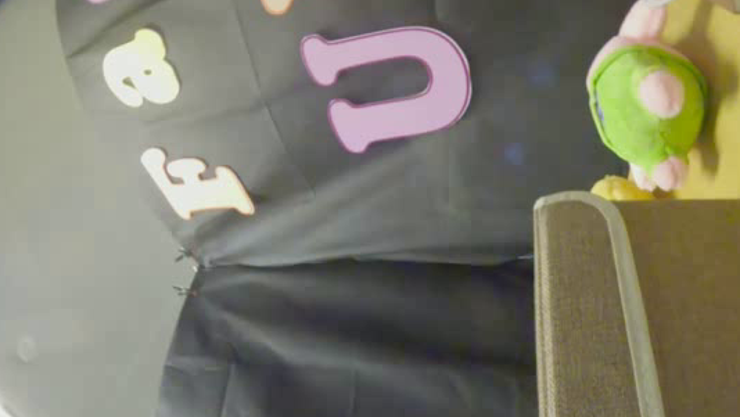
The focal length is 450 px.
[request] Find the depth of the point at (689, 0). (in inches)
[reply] 14.5
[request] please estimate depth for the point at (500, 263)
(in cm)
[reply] 108.7
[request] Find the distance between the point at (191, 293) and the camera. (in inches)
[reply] 56.9
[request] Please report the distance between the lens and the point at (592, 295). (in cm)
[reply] 19.5
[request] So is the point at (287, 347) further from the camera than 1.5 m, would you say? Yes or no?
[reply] no
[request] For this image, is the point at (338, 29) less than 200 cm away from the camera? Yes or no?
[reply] yes
